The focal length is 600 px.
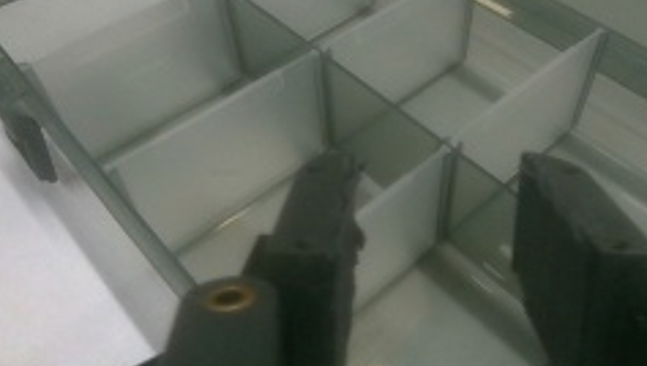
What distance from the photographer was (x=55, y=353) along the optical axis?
164mm

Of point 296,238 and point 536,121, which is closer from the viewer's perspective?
point 296,238

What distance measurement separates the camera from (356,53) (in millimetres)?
172

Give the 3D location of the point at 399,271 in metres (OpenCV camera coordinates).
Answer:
(0.021, 0.024, 0.161)

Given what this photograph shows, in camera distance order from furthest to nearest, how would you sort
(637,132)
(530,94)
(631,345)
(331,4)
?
(331,4) > (637,132) > (530,94) > (631,345)

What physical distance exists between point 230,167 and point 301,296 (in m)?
0.098

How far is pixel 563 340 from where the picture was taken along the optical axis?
0.077 meters

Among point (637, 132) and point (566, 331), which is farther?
point (637, 132)

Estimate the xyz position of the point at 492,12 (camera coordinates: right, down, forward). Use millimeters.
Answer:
(56, -56, 189)

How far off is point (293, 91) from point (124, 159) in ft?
0.158

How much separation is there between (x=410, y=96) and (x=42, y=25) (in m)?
0.126

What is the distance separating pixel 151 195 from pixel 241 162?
0.027m

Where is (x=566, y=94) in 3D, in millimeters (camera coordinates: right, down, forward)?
(71, -26, 167)

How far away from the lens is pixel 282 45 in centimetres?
17.6

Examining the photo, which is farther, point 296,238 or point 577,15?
point 577,15

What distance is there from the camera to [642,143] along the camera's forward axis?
178 mm

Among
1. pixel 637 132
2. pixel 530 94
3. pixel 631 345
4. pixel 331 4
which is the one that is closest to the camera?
pixel 631 345

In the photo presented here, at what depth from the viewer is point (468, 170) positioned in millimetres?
135

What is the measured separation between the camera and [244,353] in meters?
0.061

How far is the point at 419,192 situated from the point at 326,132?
55mm

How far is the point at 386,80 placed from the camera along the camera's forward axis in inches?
7.44

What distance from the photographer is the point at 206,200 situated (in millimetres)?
169

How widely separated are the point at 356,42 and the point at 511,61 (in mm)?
62
